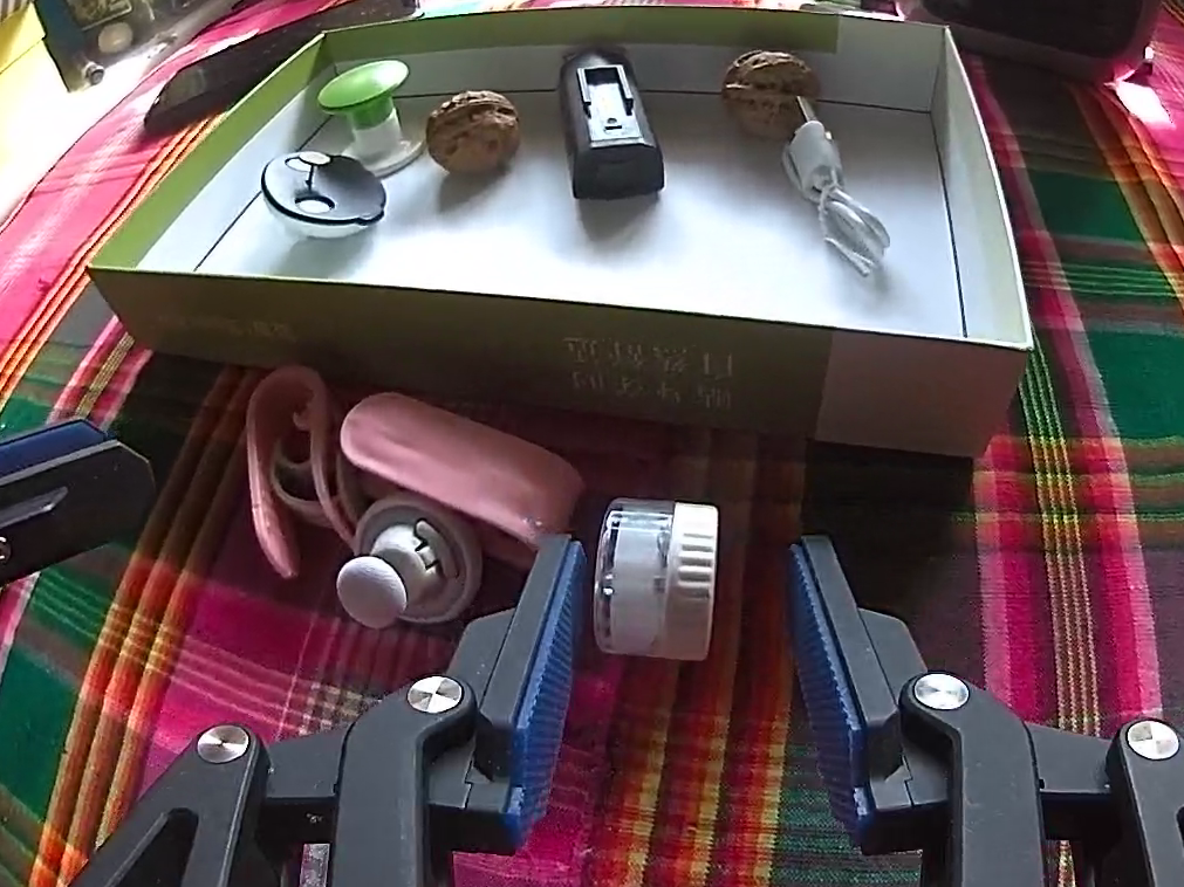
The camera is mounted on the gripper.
Input: For my lab report, what is the width of the white cap at (655, 575)? Round it.
Output: ~0.02 m
Input: please estimate depth for the white cap at (655, 575)
Round it.
Output: ~0.11 m
